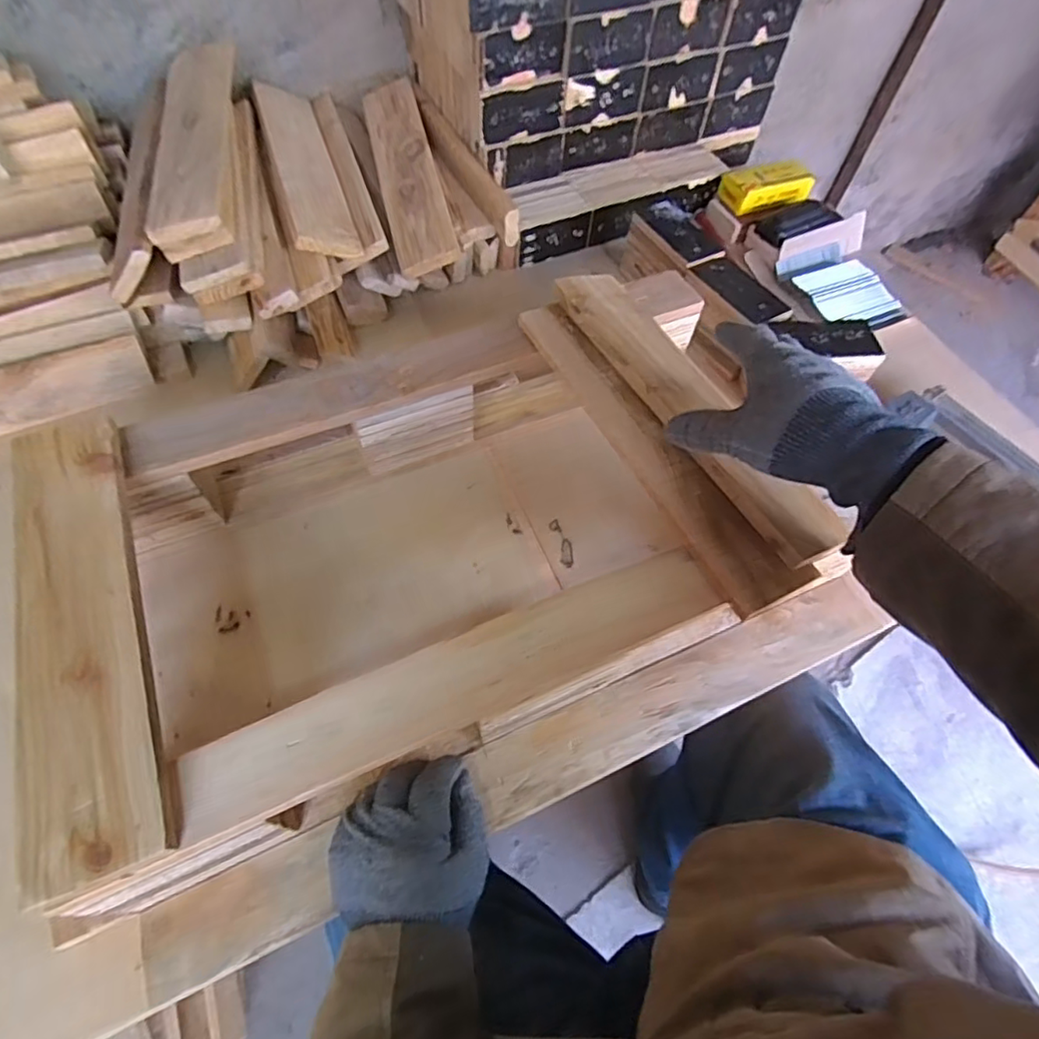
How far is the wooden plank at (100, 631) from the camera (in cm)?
40.5
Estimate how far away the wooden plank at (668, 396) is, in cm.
51.3
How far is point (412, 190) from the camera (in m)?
0.765
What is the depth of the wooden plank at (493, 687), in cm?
40.5
